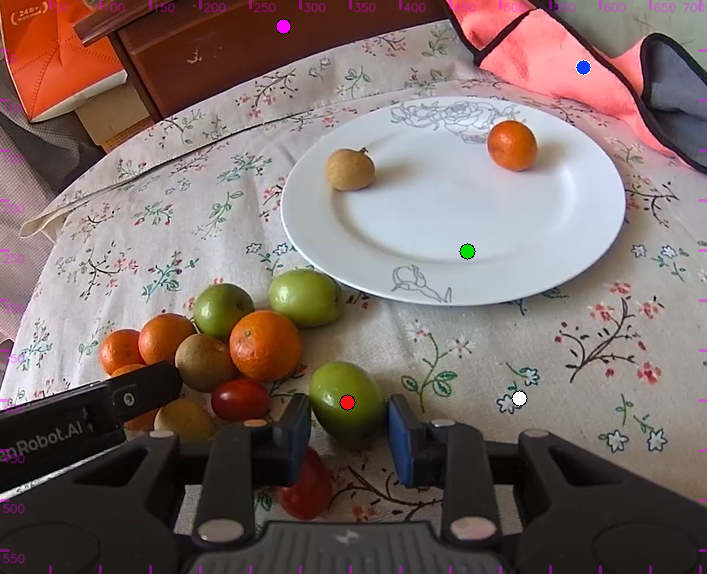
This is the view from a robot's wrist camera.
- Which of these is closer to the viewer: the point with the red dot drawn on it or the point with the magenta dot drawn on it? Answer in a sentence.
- The point with the red dot drawn on it, I think.
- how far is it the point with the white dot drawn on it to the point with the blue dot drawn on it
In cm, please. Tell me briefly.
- Around 27.7 cm, point to point.
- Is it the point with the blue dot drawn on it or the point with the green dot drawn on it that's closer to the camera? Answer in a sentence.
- Pretty sure it's the point with the green dot drawn on it.
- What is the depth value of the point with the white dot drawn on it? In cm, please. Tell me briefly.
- Approximately 15.8 cm.
